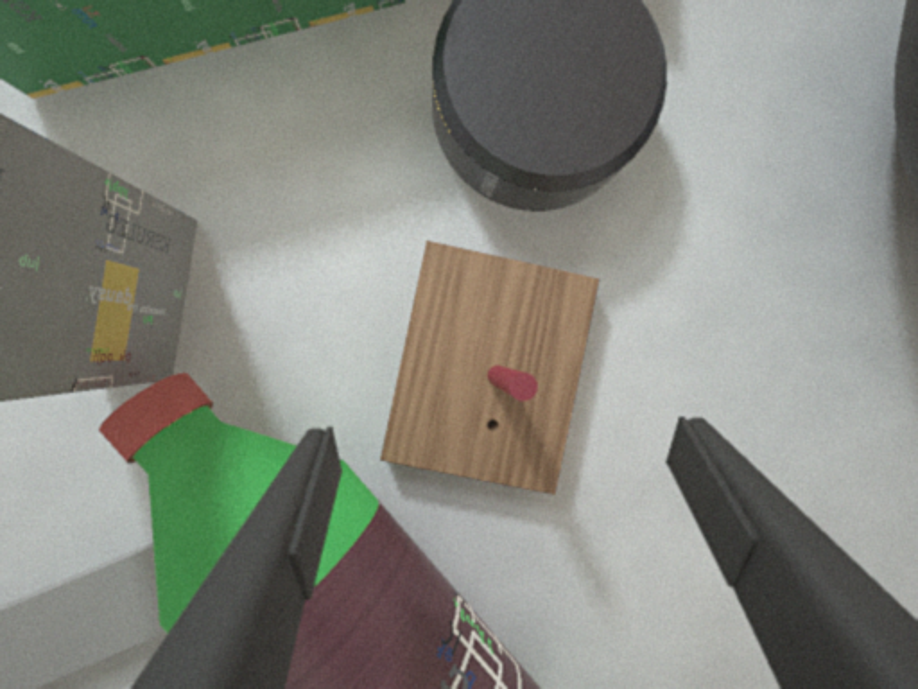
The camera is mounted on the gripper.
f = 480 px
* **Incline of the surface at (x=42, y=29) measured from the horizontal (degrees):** 90 deg
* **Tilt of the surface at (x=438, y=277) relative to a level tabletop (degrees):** 0 deg
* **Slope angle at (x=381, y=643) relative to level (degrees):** 33 deg
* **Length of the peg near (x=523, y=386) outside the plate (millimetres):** 53 millimeters
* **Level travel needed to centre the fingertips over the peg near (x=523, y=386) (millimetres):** 14 millimeters
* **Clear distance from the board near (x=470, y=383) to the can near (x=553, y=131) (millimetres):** 22 millimeters
